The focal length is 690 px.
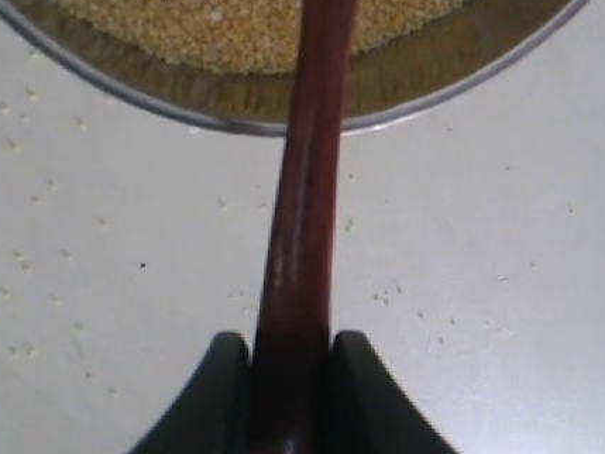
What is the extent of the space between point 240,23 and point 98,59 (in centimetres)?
2.9

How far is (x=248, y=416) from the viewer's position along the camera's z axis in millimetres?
103

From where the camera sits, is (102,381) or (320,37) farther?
(102,381)

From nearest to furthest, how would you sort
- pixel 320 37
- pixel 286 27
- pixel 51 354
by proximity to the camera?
pixel 320 37, pixel 286 27, pixel 51 354

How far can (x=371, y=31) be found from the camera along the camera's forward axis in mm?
142

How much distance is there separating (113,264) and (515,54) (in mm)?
127

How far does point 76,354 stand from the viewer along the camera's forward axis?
221mm

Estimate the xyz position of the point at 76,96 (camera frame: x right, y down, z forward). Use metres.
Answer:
(-0.058, -0.034, 0.178)

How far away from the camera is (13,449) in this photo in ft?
0.77

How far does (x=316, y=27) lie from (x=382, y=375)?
0.170 ft

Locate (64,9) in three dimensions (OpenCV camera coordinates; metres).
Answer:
(-0.040, -0.037, 0.116)

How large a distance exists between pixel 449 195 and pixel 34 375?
14.4cm

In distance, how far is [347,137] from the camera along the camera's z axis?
20.5cm

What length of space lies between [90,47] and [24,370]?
0.451ft

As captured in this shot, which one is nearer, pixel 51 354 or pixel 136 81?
pixel 136 81

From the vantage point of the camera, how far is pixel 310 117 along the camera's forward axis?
103mm

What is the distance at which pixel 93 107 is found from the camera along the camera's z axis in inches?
7.11

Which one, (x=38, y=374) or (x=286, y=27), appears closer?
(x=286, y=27)

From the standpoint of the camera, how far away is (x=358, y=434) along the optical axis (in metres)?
0.09

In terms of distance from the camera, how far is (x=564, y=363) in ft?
0.94

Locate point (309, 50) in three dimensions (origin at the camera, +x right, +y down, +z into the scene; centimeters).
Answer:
(0.1, -2.6, 10.3)

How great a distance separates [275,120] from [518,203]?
0.13m

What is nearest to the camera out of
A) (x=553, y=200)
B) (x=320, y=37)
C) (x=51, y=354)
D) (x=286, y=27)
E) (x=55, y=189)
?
(x=320, y=37)
